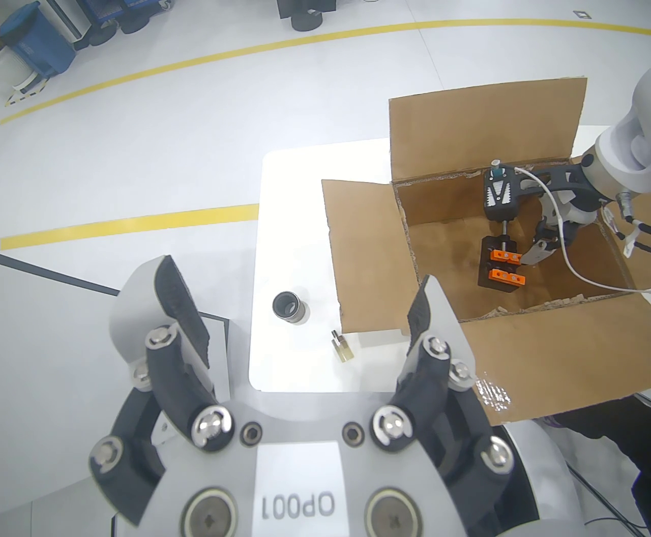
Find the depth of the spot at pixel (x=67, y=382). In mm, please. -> roughly 389 mm
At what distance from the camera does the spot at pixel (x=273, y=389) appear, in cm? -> roughly 46.5 cm
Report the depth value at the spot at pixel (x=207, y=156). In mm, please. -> roughly 1497 mm
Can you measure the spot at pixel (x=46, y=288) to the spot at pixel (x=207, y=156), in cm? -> roughly 133.7 cm
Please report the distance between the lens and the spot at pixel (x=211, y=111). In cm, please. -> roughly 163.7 cm
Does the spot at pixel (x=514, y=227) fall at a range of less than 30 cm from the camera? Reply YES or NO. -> NO
